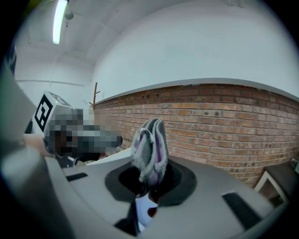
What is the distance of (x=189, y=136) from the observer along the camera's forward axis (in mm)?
556

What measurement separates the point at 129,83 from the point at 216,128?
3.069 feet

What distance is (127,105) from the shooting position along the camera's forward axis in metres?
0.985

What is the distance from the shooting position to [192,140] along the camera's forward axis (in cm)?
54.2

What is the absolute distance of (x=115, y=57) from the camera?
3.113ft

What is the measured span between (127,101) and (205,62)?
0.970m

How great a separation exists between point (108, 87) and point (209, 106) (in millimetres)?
1390

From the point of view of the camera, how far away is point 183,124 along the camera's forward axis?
0.584m

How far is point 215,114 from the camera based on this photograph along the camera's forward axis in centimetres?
43.7

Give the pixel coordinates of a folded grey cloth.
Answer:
(149, 146)

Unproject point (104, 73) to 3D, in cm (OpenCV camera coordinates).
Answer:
(-102.5, -100.7, 121.1)

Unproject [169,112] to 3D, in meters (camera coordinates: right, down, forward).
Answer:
(0.170, -0.065, 0.645)

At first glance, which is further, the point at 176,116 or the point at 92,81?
the point at 92,81

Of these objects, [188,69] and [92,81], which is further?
[92,81]

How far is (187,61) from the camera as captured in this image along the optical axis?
398 millimetres

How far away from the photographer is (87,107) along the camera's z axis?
84.59 inches

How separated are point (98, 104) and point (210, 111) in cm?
240.4

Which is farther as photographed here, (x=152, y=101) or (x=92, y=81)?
(x=92, y=81)
